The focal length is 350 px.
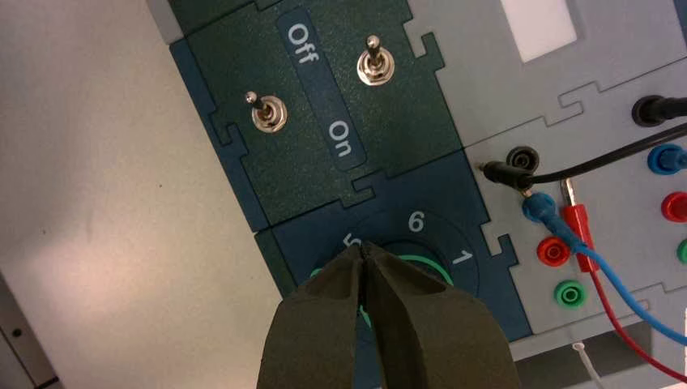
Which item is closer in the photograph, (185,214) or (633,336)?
(633,336)

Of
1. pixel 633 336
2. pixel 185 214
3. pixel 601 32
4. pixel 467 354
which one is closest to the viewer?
pixel 467 354

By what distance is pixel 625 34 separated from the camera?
147mm

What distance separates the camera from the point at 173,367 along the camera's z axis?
0.957ft

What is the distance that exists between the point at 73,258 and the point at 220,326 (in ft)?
0.444

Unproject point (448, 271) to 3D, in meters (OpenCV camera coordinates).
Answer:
(0.052, 0.039, 0.169)

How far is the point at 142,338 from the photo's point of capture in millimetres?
290

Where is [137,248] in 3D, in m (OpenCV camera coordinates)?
(-0.166, 0.045, 0.277)

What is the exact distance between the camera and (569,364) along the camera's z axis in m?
0.172

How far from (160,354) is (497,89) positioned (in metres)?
0.321

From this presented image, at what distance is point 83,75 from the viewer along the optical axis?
25.8cm

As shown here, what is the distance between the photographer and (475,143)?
0.159m

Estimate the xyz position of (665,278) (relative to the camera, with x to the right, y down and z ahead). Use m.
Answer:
(0.152, 0.040, 0.161)

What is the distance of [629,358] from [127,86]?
0.356m

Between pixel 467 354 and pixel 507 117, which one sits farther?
pixel 507 117

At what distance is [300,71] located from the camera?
0.160 meters

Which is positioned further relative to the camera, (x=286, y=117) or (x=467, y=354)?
(x=286, y=117)

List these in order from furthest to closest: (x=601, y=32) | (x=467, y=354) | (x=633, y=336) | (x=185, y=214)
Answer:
(x=185, y=214) → (x=633, y=336) → (x=601, y=32) → (x=467, y=354)

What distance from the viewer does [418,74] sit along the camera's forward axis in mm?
156

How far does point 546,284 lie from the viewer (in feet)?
0.544

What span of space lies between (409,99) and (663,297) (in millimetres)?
153

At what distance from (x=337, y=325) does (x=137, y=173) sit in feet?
0.833

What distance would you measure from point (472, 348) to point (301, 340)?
3.5 cm
